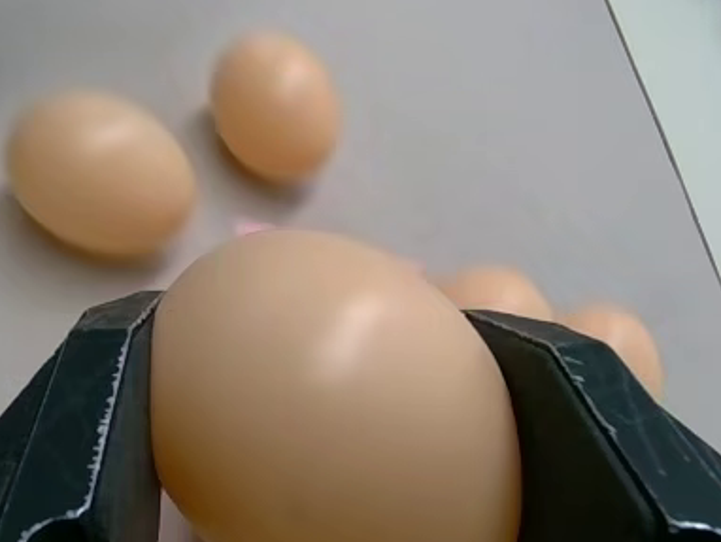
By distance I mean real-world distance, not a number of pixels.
Prompt: Work out how far the spot at <355, 539> is from the spot at <295, 287>.
Response: The distance of the spot at <355, 539> from the spot at <295, 287> is about 2.7 cm.

Prompt: How far away does the spot at <446, 425> sit from the point where this was shot?
Response: In this image, the depth of the spot at <446, 425> is roughly 7.6 cm.

Prompt: What is the distance between the camera and the spot at <355, 539>?
Response: The spot at <355, 539> has a depth from the camera of 7.4 cm.

Prompt: please estimate depth for the spot at <217, 310>
Response: The spot at <217, 310> is at a depth of 8.0 cm.

Prompt: How far back from the lens is the spot at <295, 287>?
Response: Seen from the camera, the spot at <295, 287> lies at a depth of 8.2 cm.

Prompt: Based on this photo, what's the distance between the spot at <217, 310> and the spot at <574, 388>?
Response: Measured point to point, the spot at <217, 310> and the spot at <574, 388> are 3.7 cm apart.

